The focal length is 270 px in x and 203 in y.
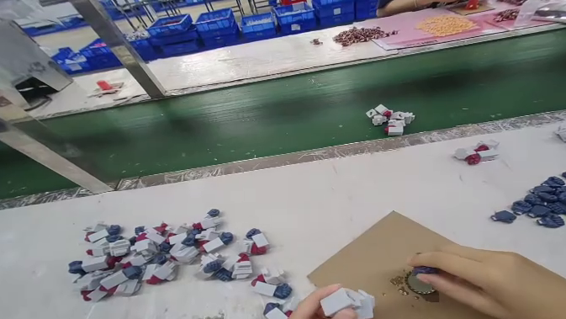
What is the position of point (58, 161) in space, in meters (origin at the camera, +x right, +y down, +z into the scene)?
(-0.320, 0.007, 0.408)

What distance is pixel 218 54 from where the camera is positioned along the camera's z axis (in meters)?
1.058

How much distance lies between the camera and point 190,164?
0.521 meters

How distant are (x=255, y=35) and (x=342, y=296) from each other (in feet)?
12.717

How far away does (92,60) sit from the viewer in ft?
13.098

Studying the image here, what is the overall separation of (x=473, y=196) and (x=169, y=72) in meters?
0.979

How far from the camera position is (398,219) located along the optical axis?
323 mm

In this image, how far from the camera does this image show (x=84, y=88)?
104.5cm

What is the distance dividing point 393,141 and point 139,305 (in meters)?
0.470

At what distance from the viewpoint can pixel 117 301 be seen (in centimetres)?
30.5

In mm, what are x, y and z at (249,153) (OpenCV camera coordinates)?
(-60, -12, 507)

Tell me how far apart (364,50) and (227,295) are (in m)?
0.864

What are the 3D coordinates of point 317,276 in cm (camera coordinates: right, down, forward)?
(4.0, 17.7, 28.0)

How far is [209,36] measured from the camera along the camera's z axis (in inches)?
137.10

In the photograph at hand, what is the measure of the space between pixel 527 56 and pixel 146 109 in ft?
3.671

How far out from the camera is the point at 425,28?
2.808 ft

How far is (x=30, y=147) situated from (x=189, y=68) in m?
0.684

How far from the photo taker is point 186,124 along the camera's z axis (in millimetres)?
776
